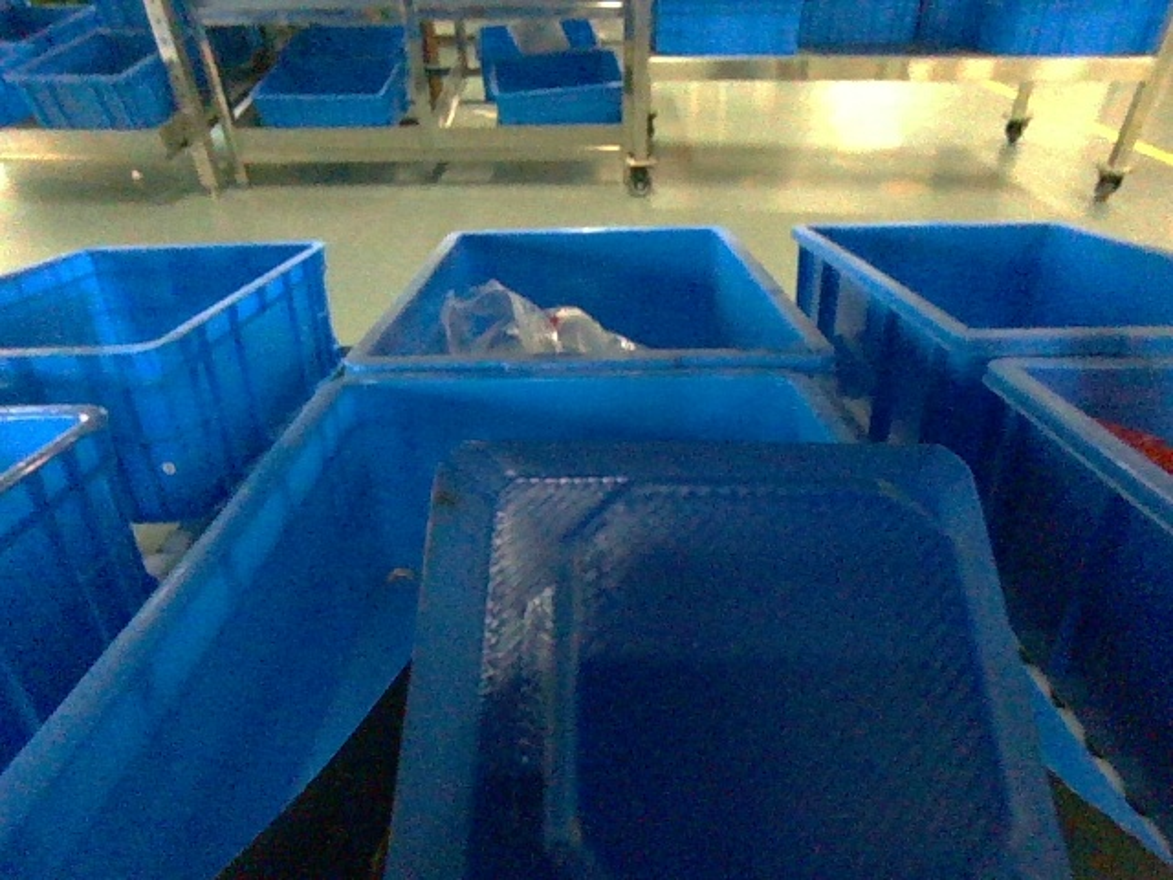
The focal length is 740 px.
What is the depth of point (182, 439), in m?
0.61
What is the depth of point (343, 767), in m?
0.07
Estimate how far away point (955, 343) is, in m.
0.53
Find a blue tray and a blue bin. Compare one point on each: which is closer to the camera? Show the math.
Blue tray: pixel (76, 576), depth ≈ 43.3 cm
Blue bin: pixel (726, 294), depth ≈ 83.3 cm
Compare the depths: 43.3 < 83.3
Closer to the camera: blue tray
